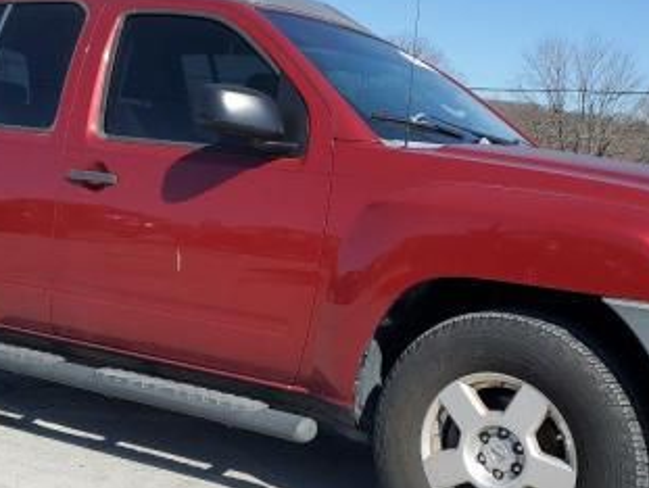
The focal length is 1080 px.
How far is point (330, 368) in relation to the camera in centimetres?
374

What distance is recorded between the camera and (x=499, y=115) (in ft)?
16.9

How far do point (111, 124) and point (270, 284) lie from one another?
1068 millimetres

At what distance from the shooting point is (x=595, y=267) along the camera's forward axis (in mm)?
3224

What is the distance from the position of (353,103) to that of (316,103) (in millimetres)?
146

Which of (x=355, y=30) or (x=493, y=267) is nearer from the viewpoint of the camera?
(x=493, y=267)

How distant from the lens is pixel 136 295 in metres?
4.19

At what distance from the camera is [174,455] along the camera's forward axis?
4716 millimetres

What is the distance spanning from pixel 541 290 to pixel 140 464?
6.58ft

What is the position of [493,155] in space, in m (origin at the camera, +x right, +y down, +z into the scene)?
(0.58, -0.30, 3.71)

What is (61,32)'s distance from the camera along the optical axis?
4.68 metres

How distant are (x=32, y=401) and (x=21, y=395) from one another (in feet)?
0.57

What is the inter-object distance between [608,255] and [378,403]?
0.96 meters

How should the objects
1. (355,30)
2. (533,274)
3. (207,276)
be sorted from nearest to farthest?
(533,274), (207,276), (355,30)

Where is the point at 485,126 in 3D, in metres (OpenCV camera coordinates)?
(0.69, -0.51, 4.67)

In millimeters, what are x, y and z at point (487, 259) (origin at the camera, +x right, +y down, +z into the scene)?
(512, 50, 3395)

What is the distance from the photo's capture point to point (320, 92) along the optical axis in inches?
154

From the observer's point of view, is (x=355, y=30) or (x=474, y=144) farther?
(x=355, y=30)

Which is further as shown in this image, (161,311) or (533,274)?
(161,311)

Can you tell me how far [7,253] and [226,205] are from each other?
1230mm

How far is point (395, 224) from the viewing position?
3578 millimetres

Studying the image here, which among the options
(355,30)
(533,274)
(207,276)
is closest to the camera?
(533,274)

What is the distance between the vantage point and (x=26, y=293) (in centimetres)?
458
